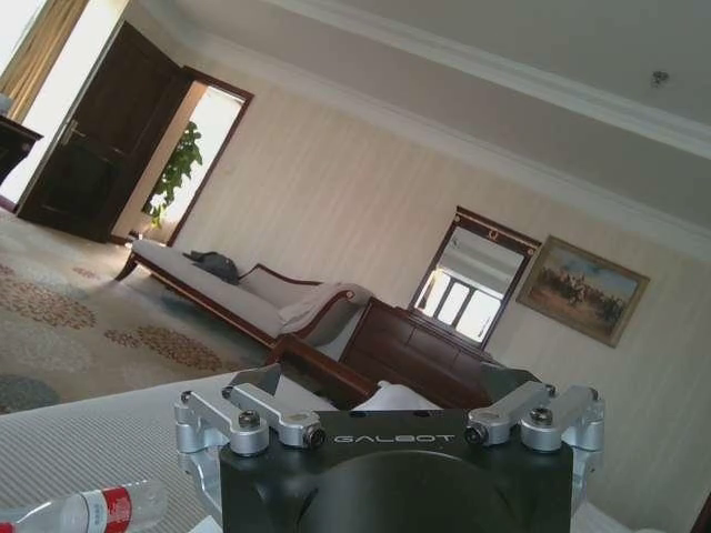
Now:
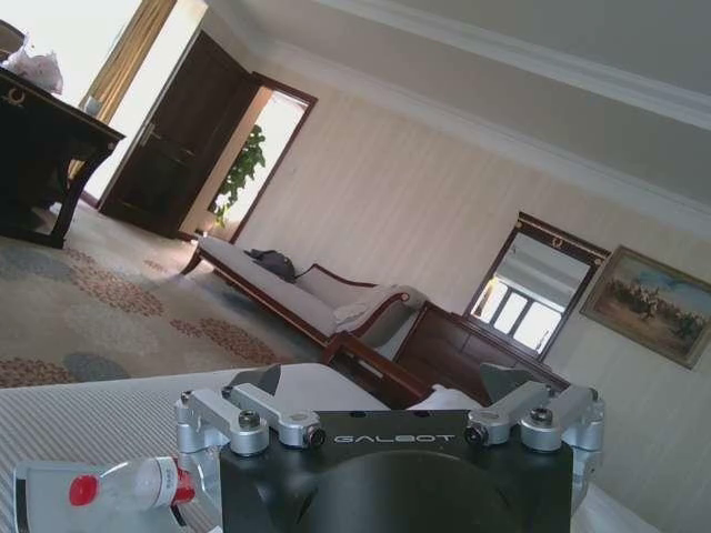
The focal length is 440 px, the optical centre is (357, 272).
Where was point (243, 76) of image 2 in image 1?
[174, 70]
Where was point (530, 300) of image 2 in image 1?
[472, 289]
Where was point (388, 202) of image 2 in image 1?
[329, 199]
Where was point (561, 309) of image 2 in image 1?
[500, 296]
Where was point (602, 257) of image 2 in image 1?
[534, 247]
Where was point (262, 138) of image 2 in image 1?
[198, 135]
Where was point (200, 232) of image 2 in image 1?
[135, 235]
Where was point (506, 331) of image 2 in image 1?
[449, 322]
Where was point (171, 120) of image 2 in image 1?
[96, 117]
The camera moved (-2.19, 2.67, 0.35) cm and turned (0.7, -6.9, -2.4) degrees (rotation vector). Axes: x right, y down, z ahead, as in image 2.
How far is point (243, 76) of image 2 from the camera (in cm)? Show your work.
Same point in image 1: (174, 70)
Lens distortion: small
Corrected for the turn = (174, 70) rotated by (-0.7, 6.9, 2.4) degrees = (242, 78)
Disparity in y = 78 − 76 = 2 px, too small to triangulate
Estimated depth ≈ 470.2 cm
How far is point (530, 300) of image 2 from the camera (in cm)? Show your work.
Same point in image 1: (472, 289)
Lens distortion: small
Corrected for the turn = (472, 289) rotated by (-0.7, 6.9, 2.4) degrees = (530, 301)
Disparity in y = 301 − 300 = 1 px, too small to triangulate
Estimated depth ≈ 346.9 cm
